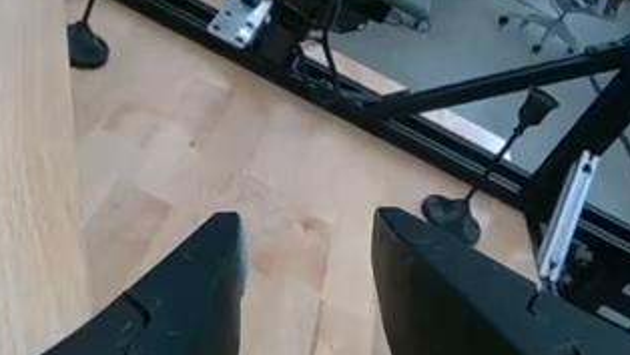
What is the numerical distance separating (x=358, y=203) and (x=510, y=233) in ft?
0.679

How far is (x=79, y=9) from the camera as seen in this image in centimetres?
68.4

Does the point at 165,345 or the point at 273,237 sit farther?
the point at 273,237

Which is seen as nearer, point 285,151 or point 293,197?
point 293,197

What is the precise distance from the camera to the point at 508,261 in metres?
0.716

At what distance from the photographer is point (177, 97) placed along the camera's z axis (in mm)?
650

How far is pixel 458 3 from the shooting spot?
13.752 ft

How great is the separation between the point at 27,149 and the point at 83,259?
6.7cm

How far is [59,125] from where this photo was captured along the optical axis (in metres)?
0.309

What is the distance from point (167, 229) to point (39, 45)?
19.8cm

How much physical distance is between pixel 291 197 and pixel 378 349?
0.164m

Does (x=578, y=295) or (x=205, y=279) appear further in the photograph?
(x=578, y=295)

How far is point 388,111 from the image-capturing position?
776mm

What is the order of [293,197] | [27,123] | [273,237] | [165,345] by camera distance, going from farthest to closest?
[293,197] → [273,237] → [27,123] → [165,345]

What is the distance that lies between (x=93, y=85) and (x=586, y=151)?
21.47 inches

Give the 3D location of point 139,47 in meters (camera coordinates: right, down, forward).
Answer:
(-0.193, -0.142, 0.687)

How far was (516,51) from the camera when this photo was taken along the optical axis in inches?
156.06

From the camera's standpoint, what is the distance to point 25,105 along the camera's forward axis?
30.7 cm

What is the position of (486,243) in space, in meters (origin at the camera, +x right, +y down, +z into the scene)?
(0.179, 0.069, 0.724)

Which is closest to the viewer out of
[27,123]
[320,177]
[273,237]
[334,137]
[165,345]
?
[165,345]

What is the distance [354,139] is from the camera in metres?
0.759

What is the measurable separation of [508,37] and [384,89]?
11.470 feet

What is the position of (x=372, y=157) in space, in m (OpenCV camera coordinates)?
(0.062, -0.024, 0.744)
